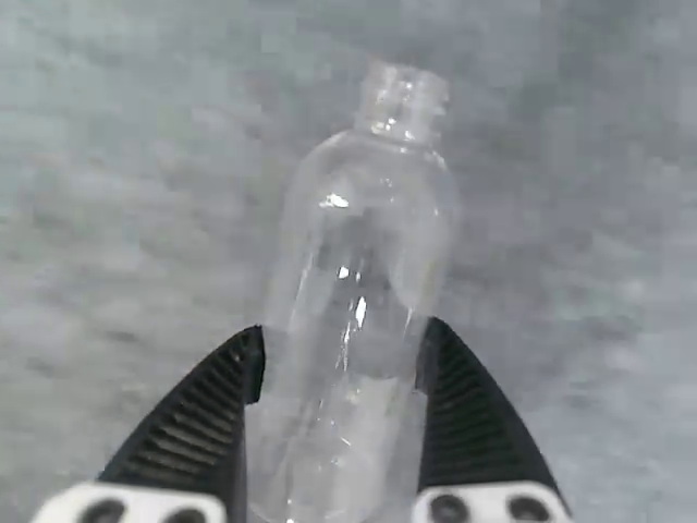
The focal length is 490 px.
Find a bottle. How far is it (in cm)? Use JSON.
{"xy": [368, 223], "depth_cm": 12.9}
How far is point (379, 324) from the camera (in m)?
0.138
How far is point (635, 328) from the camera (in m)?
0.157
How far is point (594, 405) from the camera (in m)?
0.164
